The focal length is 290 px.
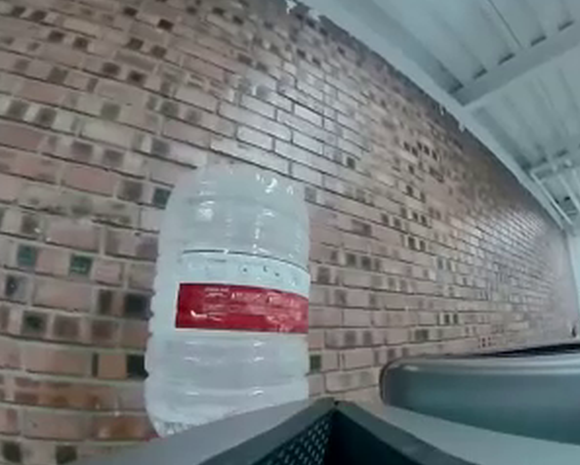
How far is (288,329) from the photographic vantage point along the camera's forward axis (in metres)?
0.37

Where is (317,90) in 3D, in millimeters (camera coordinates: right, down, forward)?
(91, -535, 1055)

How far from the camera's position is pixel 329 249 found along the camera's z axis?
2.759 ft

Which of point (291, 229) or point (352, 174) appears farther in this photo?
point (352, 174)

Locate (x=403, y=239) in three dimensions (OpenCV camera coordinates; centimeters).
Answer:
(41.8, 2.4, 103.9)

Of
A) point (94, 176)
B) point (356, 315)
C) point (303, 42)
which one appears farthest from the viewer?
point (303, 42)

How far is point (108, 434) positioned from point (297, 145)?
86.1 cm

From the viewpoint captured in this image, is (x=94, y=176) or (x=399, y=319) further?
(x=399, y=319)

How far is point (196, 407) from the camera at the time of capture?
0.30 metres

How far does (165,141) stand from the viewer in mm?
689

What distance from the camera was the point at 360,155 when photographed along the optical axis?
1062mm

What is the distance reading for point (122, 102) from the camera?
2.161 ft

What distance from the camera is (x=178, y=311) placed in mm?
355

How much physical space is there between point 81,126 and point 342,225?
28.91 inches

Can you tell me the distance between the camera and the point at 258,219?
40.7 centimetres

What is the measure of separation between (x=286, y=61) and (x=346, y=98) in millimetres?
287

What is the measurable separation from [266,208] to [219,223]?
0.07 meters

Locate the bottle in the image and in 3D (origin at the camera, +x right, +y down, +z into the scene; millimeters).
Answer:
[229,305], at (-73, 87, 349)
